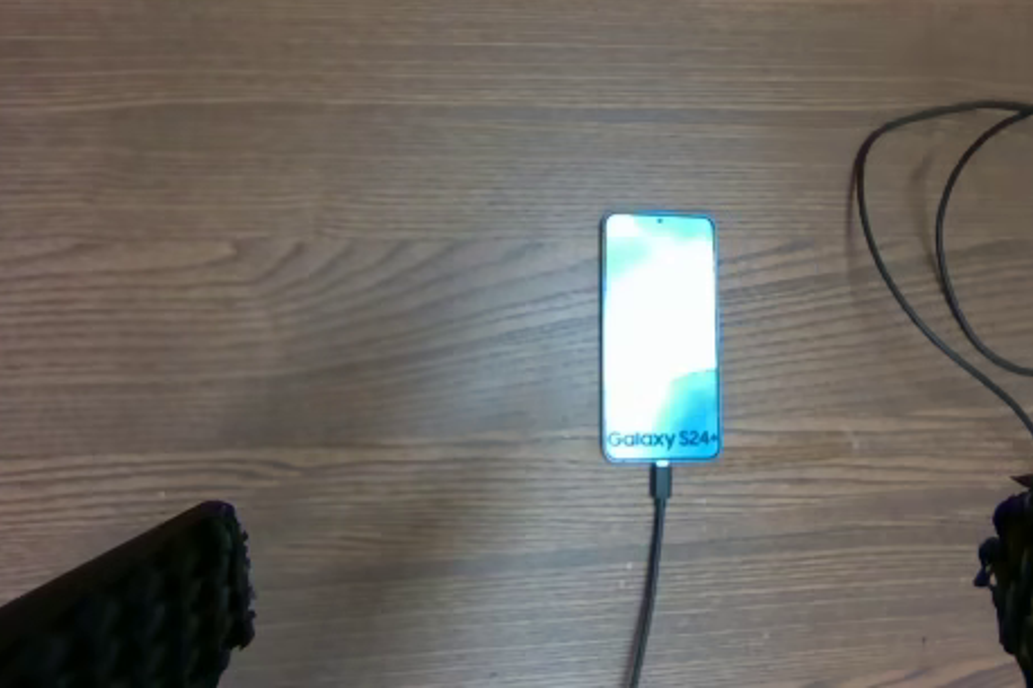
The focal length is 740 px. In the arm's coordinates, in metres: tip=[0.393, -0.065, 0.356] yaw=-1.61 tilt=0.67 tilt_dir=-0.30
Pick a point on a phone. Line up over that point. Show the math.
Phone: pixel (659, 247)
Where the gripper would land: (475, 445)
Offset right in the picture ≈ 0.112 m
Offset up in the picture ≈ 0.127 m
Picture right, in the arm's axes = (cos(yaw), sin(yaw)) = (cos(-1.61), sin(-1.61)) = (-0.039, -0.999)
Picture up, in the arm's axes = (-sin(yaw), cos(yaw)) = (0.999, -0.039)
Move = offset right × picture right + offset up × picture up = 0.112 × (-0.039, -0.999) + 0.127 × (0.999, -0.039) = (0.123, -0.117) m
New position = tip + move = (0.393, -0.065) + (0.123, -0.117) = (0.516, -0.182) m
Distance to move = √(0.123² + (-0.117)²) = 0.170 m
Lined up to begin with (within 0.02 m)? 0.170 ≥ 0.02, so no
